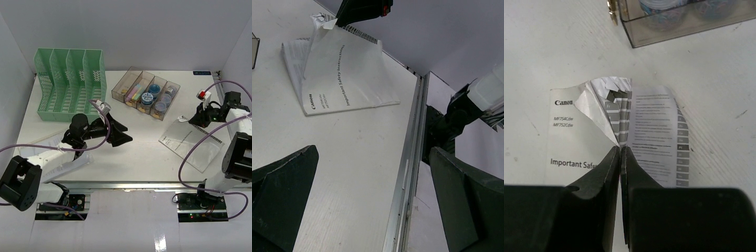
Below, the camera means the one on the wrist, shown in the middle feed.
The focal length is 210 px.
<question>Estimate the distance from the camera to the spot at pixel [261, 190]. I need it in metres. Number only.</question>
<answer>0.082</answer>
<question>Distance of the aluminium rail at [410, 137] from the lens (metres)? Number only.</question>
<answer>0.493</answer>
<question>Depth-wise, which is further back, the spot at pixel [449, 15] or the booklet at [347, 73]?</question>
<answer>spot at pixel [449, 15]</answer>
